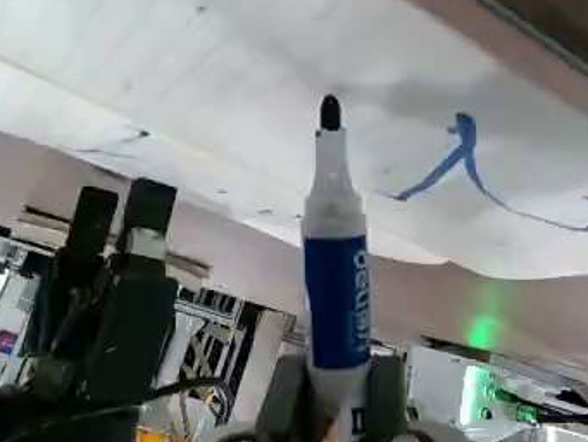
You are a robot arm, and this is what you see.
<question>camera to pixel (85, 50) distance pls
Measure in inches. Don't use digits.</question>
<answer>seven inches</answer>
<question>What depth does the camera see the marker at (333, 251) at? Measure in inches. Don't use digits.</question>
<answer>five inches</answer>
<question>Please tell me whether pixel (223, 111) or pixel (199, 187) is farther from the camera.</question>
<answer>pixel (199, 187)</answer>
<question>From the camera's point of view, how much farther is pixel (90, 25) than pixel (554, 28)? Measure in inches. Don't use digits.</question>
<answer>two inches</answer>
